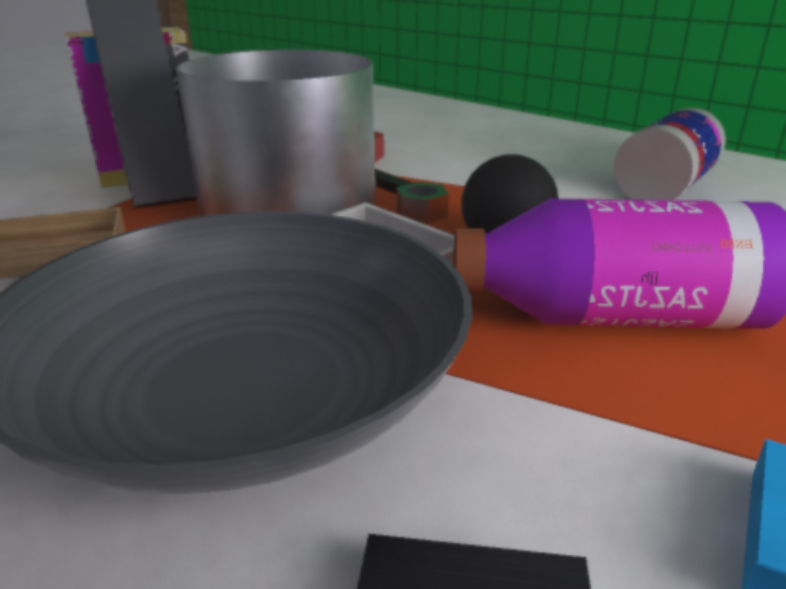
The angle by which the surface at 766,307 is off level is 77°.
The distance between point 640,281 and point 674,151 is 20.0 cm.
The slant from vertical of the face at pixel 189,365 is 90°.
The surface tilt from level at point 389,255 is 60°.
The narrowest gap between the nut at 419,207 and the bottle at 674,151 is 12.8 cm.
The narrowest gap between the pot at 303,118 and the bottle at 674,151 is 17.4 cm.
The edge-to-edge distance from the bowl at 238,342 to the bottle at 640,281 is 1.3 cm.
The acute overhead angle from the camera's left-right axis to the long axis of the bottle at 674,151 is 51°.
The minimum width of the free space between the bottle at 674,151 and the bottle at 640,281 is 12.0 cm.
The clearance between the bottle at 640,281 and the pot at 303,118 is 10.5 cm.
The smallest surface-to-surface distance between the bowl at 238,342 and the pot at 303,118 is 5.5 cm.
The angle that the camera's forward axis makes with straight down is 61°.
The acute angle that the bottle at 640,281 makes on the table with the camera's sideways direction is 3°.
